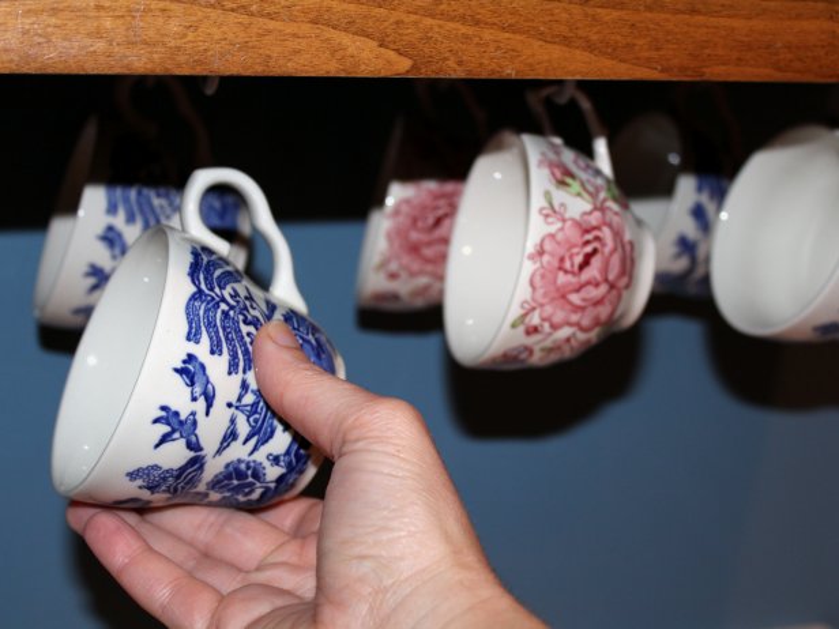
How distant is the cup rim at (85, 358) from the white ceramic cup at (185, 373)? Roughly is fine. approximately 43 mm
Say the depth of the white ceramic cup at (185, 373). Roughly is fine. approximately 561 mm
At what distance from the camera does the cup rim at (85, 358) appear? Roughly is fine. approximately 587 mm
Give me the depth of the pink floral teacup at (541, 255). Roughly is fine. approximately 623 mm
